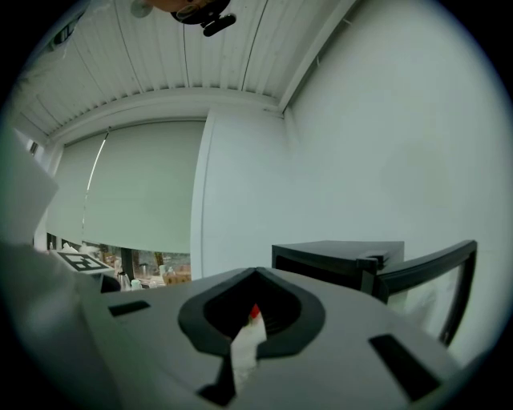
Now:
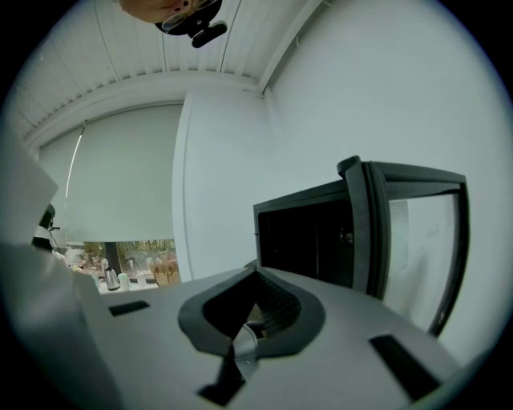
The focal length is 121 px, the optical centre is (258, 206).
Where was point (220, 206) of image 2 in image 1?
[236, 227]
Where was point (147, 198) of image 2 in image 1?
[166, 211]
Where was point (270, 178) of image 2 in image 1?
[287, 201]
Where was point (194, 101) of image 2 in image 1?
[216, 118]
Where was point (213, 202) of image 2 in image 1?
[230, 223]
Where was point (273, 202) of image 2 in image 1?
[293, 253]
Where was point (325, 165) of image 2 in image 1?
[344, 196]
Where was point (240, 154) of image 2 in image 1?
[259, 176]
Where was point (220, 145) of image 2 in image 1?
[240, 166]
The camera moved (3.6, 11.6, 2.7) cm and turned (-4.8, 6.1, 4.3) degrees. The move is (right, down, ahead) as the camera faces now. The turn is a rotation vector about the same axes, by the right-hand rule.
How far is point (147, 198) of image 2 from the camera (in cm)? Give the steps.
Match in image 1: (166, 211)
Lens distortion: too large to triangulate
Estimated depth ≈ 94.2 cm
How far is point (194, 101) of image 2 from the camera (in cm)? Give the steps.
Match in image 1: (216, 118)
Lens distortion: too large to triangulate
Estimated depth ≈ 104.9 cm
